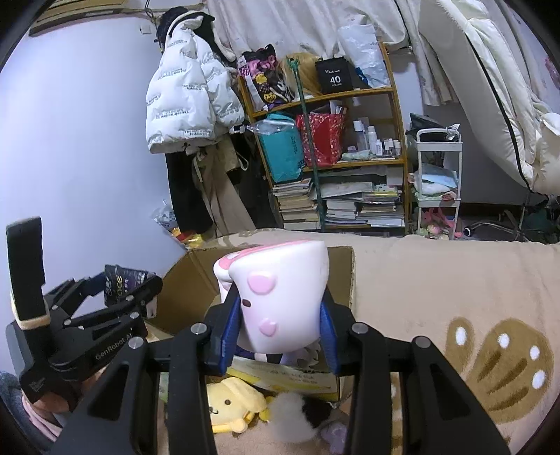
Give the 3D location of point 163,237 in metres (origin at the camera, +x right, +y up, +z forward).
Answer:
(-0.703, -0.032, 1.177)

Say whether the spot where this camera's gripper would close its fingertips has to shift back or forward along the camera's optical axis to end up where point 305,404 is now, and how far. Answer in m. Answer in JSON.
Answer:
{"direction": "forward", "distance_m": 0.029}

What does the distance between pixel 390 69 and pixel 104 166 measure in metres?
1.44

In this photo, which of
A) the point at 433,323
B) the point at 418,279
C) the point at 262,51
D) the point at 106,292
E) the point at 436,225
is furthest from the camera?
the point at 436,225

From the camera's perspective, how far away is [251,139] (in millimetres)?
1167

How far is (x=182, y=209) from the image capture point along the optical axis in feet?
3.39

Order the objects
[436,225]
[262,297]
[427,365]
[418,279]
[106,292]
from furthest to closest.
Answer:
[436,225] > [418,279] > [106,292] > [262,297] > [427,365]

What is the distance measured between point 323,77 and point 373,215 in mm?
707

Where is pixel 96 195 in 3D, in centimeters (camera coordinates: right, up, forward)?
(-94.5, 19.2, 80.6)

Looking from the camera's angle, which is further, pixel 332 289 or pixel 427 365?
pixel 332 289

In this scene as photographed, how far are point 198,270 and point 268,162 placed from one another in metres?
0.79

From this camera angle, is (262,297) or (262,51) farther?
(262,51)

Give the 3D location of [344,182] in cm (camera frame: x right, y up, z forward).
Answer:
(32.3, 24.9, 102.5)

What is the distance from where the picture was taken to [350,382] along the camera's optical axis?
0.20m

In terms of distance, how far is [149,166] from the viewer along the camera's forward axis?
1.05 m

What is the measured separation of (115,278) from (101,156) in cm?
109.2

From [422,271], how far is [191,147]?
0.98m

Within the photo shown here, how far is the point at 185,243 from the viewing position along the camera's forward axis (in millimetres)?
1165

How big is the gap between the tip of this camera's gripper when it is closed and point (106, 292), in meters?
0.19

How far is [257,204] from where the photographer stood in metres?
1.22

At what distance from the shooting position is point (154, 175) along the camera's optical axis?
3.581ft

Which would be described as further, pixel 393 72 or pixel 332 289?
pixel 393 72

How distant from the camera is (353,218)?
3.449 feet

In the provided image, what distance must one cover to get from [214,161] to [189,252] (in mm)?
845

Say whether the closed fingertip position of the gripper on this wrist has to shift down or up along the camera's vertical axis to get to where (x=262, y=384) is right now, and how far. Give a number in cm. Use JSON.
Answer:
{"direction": "down", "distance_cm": 12.8}

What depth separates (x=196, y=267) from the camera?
33.1 cm

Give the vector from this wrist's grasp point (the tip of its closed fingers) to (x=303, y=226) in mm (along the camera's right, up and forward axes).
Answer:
(131, 69, 1033)
